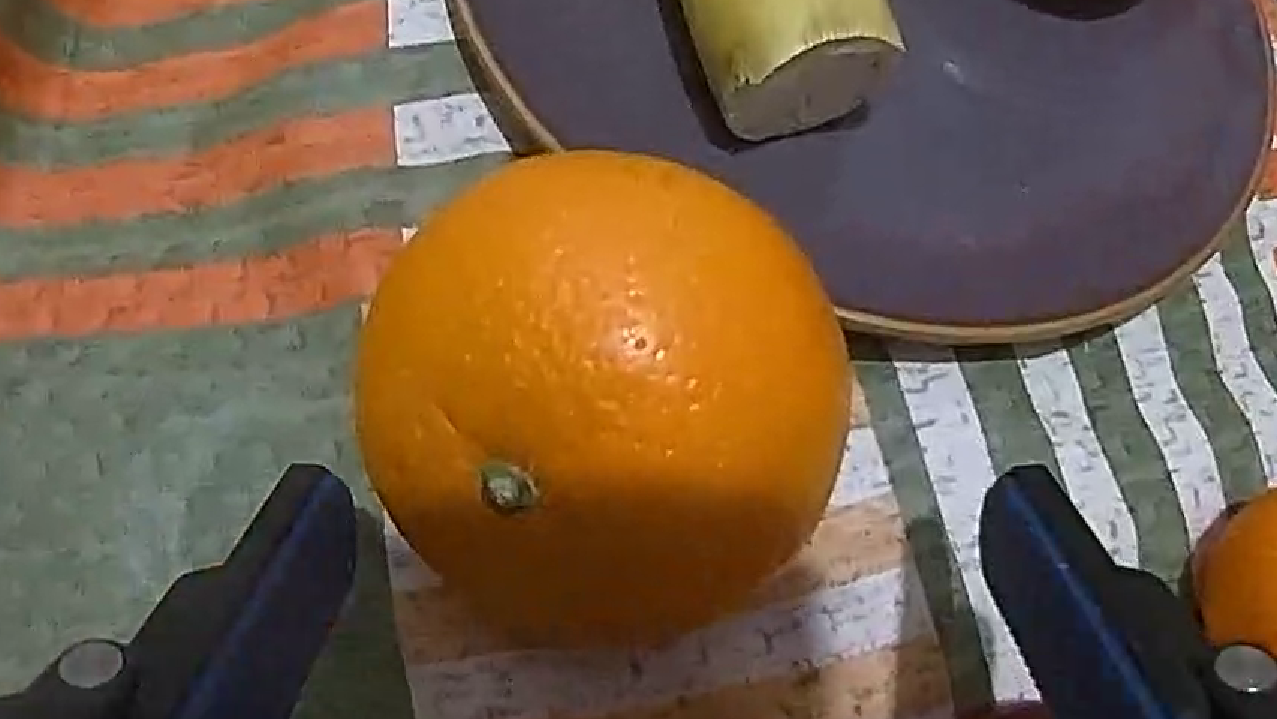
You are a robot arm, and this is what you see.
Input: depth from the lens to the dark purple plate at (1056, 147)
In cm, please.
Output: 18cm
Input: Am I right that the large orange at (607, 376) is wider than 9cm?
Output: no
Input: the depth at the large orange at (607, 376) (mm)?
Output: 100mm
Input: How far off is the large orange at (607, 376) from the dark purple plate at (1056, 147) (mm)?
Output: 123mm
